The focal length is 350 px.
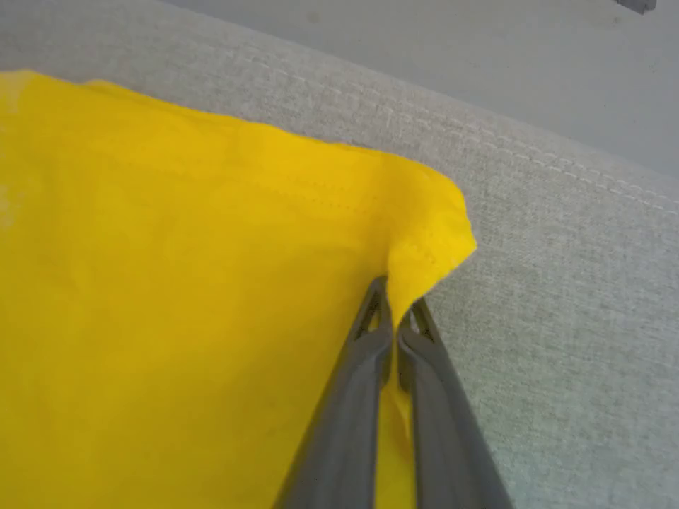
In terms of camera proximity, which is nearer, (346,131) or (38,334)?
(38,334)

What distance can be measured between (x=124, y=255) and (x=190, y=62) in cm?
8.2

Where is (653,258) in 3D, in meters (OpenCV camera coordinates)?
(0.131, 0.002, 0.129)

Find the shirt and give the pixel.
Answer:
[432,240]

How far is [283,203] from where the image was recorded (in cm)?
12.9

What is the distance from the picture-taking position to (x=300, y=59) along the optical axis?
146 mm

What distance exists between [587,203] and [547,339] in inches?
2.33

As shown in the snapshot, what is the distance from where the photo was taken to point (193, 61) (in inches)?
5.76

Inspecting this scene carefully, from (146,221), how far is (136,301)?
2.9 centimetres

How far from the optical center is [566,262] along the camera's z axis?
5.11 inches

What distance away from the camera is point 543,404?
12.2cm

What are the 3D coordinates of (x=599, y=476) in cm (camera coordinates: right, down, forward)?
(9.7, 8.4, 11.7)

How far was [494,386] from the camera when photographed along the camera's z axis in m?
0.124

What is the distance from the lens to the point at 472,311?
0.416ft

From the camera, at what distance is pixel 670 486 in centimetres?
11.3

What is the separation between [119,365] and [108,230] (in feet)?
0.156
